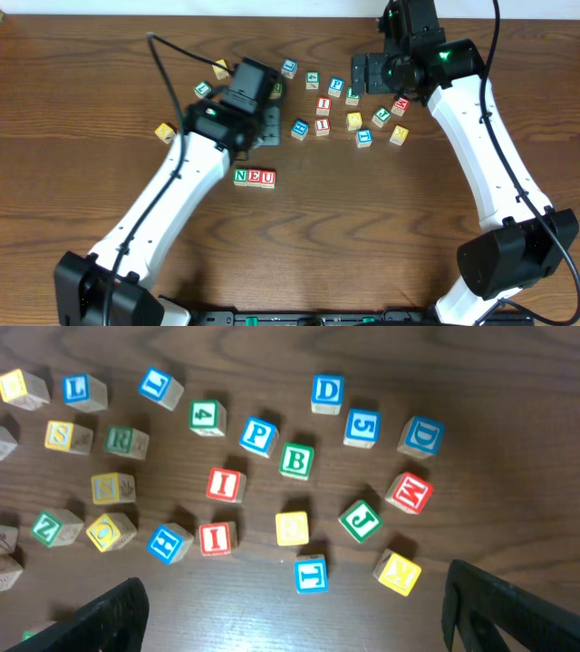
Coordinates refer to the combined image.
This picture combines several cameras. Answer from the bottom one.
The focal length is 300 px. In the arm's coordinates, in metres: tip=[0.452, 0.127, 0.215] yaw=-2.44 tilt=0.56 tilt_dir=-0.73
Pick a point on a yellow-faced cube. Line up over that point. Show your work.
Yellow-faced cube: at (59, 435)
Spot straight below the gripper: (305, 546)
Error right in the picture: about -0.267 m
Error up in the picture: about 0.115 m
Picture right, in the arm's axes = (cos(yaw), sin(yaw)) = (cos(-2.44), sin(-2.44)) = (-0.764, -0.645)
Picture up, in the arm's axes = (-sin(yaw), cos(yaw)) = (0.645, -0.764)
Move = error right * picture right + error up * picture up = -0.267 * (-0.764, -0.645) + 0.115 * (0.645, -0.764) = (0.278, 0.084) m
Target = tip + move = (0.452, 0.127) + (0.278, 0.084) = (0.730, 0.211) m
Length of the move = sqrt(0.278^2 + 0.084^2) = 0.290 m
Already lined up (within 0.02 m)? 0.290 >= 0.02, so no
